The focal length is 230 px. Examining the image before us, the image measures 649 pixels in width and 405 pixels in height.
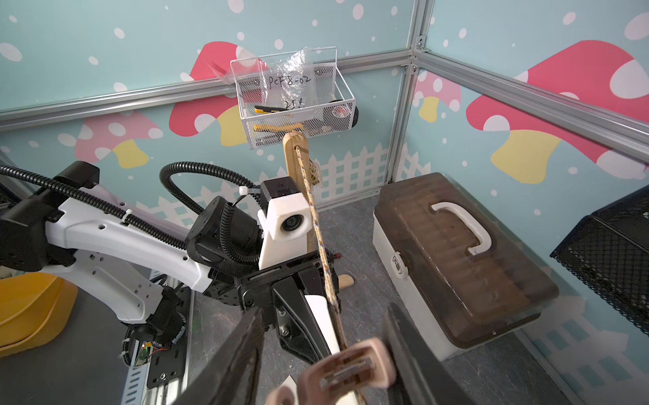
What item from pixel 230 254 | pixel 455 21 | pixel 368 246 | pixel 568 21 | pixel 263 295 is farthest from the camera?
pixel 368 246

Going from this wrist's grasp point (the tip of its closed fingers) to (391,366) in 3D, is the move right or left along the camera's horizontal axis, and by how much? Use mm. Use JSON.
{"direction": "right", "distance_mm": 23}

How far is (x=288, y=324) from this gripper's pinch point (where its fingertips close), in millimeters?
132

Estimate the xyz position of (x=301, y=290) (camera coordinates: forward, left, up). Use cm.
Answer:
(20.1, 1.6, -7.8)

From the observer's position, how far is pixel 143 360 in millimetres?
505

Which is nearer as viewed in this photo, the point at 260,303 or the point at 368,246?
the point at 260,303

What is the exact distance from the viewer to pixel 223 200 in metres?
0.277

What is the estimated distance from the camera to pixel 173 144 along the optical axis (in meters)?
0.585

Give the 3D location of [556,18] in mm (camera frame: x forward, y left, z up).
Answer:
(360, -380, 264)

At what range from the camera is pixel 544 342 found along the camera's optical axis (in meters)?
0.491

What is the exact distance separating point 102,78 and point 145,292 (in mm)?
414

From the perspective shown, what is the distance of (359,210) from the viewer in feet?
2.591

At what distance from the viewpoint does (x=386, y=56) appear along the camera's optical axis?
0.611 metres

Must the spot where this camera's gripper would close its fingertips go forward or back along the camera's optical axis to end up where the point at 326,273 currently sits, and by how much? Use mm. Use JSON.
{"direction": "forward", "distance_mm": 114}

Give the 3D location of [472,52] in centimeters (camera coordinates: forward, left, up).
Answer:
(49.8, -33.8, 29.5)

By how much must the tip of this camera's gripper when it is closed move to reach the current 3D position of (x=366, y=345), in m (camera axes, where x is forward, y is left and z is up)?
(-0.014, -0.016, 0.001)

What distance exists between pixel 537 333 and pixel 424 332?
257 millimetres

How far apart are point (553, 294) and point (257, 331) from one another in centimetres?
48.7

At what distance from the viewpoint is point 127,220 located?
10.93 inches

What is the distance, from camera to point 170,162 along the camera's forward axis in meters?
0.610

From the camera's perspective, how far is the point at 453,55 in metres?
0.542

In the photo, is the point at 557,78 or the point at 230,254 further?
the point at 557,78

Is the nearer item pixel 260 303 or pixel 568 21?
pixel 260 303

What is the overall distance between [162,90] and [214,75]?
0.372 feet

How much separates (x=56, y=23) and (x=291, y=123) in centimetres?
43.9

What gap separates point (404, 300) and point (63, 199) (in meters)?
0.619

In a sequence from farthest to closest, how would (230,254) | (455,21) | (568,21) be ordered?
(455,21)
(568,21)
(230,254)
